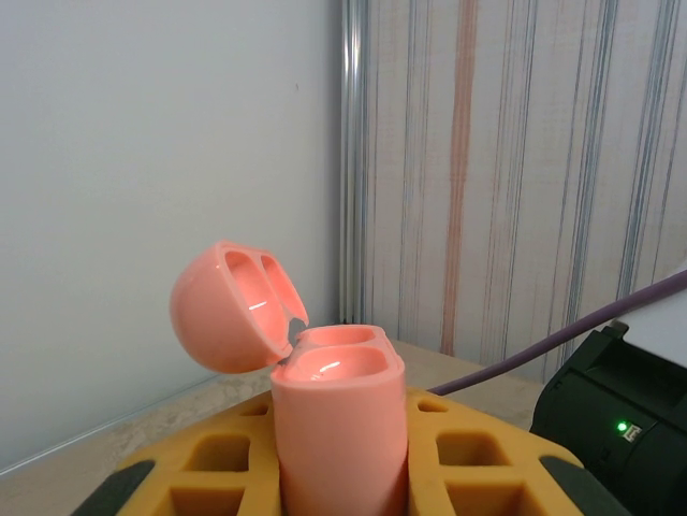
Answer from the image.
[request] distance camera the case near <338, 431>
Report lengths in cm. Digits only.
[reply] 5.6
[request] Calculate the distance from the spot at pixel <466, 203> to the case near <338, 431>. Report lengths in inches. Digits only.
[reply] 32.0
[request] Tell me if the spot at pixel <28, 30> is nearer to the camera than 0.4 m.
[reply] no
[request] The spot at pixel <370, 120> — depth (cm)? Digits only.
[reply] 92.7
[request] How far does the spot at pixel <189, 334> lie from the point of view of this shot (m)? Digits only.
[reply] 0.065
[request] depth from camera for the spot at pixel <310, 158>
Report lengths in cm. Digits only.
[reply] 94.7
